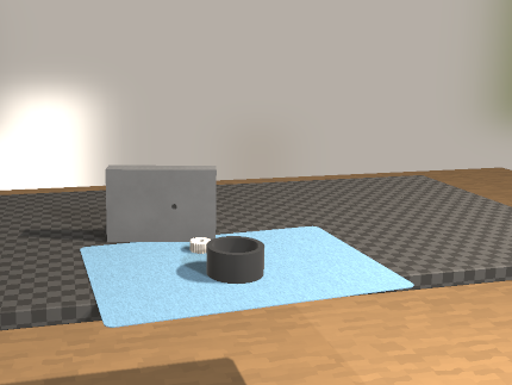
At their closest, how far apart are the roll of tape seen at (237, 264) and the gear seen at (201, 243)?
57 mm

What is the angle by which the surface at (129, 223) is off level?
90 deg

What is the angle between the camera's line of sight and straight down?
76 deg

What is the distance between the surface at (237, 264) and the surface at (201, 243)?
152 mm

